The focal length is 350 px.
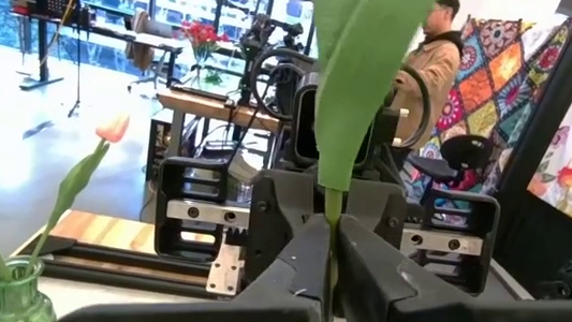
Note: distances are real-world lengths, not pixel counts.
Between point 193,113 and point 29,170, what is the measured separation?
1.449 metres

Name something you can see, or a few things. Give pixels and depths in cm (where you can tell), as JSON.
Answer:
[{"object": "person", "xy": [437, 50]}, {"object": "leaf", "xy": [356, 73], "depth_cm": 8.7}]

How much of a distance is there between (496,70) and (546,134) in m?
2.669

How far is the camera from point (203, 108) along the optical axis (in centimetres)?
177.5

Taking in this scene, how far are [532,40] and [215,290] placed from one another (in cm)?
286.8

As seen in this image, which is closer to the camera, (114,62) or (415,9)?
(415,9)

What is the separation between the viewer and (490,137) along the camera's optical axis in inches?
103.82

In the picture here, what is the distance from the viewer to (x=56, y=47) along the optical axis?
4.130 metres

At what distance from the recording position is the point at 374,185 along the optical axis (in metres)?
0.179

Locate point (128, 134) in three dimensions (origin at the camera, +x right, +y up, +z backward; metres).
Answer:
(-1.495, 0.247, -3.365)

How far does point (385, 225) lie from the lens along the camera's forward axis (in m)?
0.169

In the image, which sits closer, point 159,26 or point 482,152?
point 482,152

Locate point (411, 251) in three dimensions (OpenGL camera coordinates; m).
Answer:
(0.072, -0.052, -0.194)

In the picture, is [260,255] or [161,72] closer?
[260,255]

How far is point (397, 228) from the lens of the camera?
0.170 meters

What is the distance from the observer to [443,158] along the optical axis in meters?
2.717

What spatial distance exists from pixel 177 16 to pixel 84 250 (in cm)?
409.9

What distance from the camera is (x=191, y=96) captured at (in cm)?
184.5
